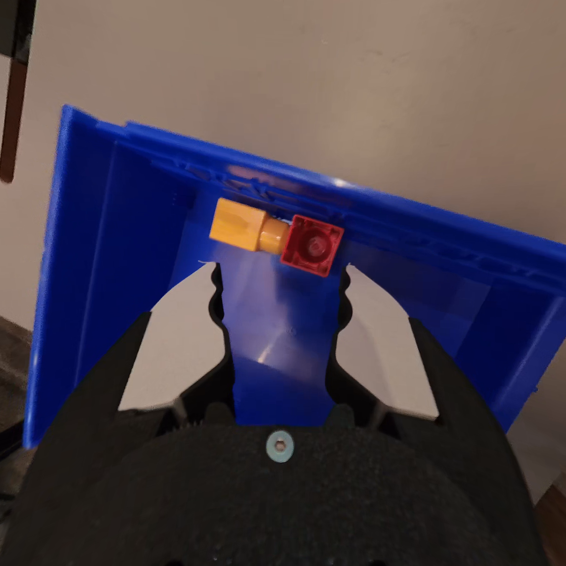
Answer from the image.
depth check: point [99, 305] vs point [46, 261], which is farther
A: point [99, 305]
B: point [46, 261]
Answer: A
Give the depth of point [319, 169] relative to the camera.
A: 19.7 centimeters
B: 9.9 centimeters
Answer: A
From the camera's point of view, is point [116, 235] more than 30 centimeters away?
A: Yes
B: No
Answer: B
Tell me the distance from the camera to point [204, 22].
A: 73.9 centimeters
B: 19.4 centimeters
C: 10.0 centimeters
D: 37.9 centimeters
Answer: B
How far is point [205, 112] from me, looking through this camera?
A: 33.2 centimeters
B: 20.6 centimeters
C: 12.7 centimeters
D: 53.6 centimeters
Answer: B
Distance from point [99, 305] to point [46, 261]?
A: 7.1 centimeters
B: 4.7 centimeters
Answer: B
